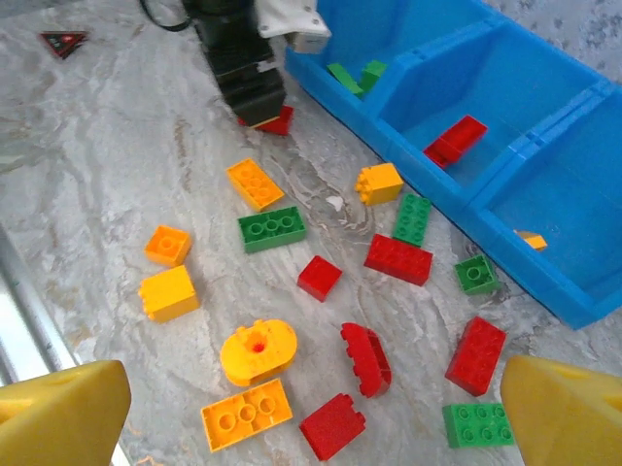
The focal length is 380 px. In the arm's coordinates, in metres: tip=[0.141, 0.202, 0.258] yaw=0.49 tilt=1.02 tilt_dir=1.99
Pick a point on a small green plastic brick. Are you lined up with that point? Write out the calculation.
Small green plastic brick: at (266, 230)
Spot straight below the gripper: (281, 448)
Offset right in the image ≈ -0.020 m
Offset up in the image ≈ 0.190 m
Image right, in the arm's axes = (cos(yaw), sin(yaw)) = (cos(0.49), sin(0.49)) = (0.882, 0.471)
Image up, in the arm's axes = (-sin(yaw), cos(yaw)) = (-0.471, 0.882)
Move = offset right × image right + offset up × image up = -0.020 × (0.882, 0.471) + 0.190 × (-0.471, 0.882) = (-0.107, 0.158) m
New position = tip + move = (0.141, 0.202) + (-0.107, 0.158) = (0.034, 0.360) m
Distance to move = √((-0.107)² + 0.158²) = 0.191 m
Lined up (within 0.02 m)? 0.191 ≥ 0.02, so no
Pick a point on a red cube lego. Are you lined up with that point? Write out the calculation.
Red cube lego: at (473, 361)
Spot straight below the gripper: (281, 448)
Offset right in the image ≈ 0.169 m
Offset up in the image ≈ 0.064 m
Image right, in the arm's axes = (cos(yaw), sin(yaw)) = (cos(0.49), sin(0.49)) = (0.882, 0.471)
Image up, in the arm's axes = (-sin(yaw), cos(yaw)) = (-0.471, 0.882)
Move = offset right × image right + offset up × image up = 0.169 × (0.882, 0.471) + 0.064 × (-0.471, 0.882) = (0.119, 0.136) m
New position = tip + move = (0.141, 0.202) + (0.119, 0.136) = (0.260, 0.338) m
Distance to move = √(0.119² + 0.136²) = 0.181 m
Lined up (within 0.02 m)? 0.181 ≥ 0.02, so no
